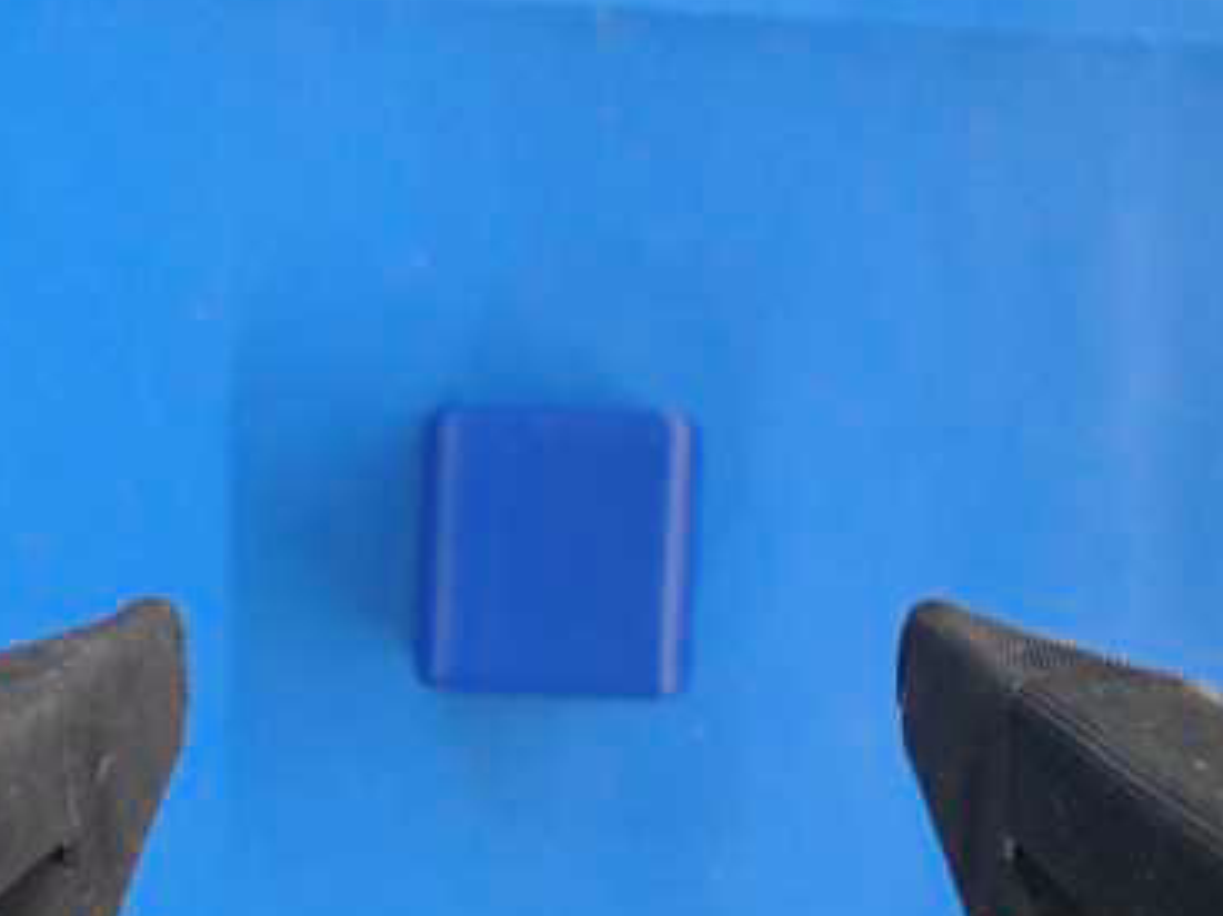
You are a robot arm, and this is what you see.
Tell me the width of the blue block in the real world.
Best guess: 36 millimeters.
